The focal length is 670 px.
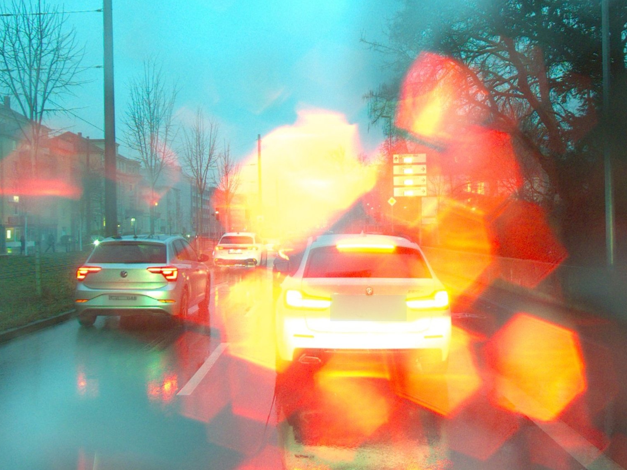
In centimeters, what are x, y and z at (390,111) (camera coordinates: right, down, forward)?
(349, -530, 3015)

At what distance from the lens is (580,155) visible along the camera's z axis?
14.4 meters

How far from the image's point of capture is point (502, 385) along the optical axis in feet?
20.0

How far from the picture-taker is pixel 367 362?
6.26 meters

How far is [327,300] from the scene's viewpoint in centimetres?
630

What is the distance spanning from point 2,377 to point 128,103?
17676 mm

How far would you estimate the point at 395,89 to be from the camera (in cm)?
2913

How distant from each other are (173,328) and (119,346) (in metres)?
0.83

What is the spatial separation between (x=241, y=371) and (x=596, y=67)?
36.2 feet

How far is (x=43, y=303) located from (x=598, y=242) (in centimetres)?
1182

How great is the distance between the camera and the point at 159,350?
10.3 meters

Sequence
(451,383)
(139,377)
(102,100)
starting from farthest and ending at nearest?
(102,100), (139,377), (451,383)

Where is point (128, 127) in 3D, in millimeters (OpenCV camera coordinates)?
(-6637, -3697, 24333)

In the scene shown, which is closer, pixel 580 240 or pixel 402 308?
pixel 402 308

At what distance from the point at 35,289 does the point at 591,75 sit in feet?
46.2

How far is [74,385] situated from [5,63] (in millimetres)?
7273

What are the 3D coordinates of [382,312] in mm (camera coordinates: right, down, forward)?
(651, 698, 6327)

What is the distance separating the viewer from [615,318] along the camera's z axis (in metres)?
10.6

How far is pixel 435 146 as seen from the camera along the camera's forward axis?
35426 mm

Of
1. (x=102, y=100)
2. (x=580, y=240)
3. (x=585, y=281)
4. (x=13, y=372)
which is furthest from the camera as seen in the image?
(x=102, y=100)

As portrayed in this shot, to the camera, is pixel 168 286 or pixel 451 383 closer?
pixel 451 383

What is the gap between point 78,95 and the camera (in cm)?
1437

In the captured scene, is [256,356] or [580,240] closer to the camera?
[256,356]
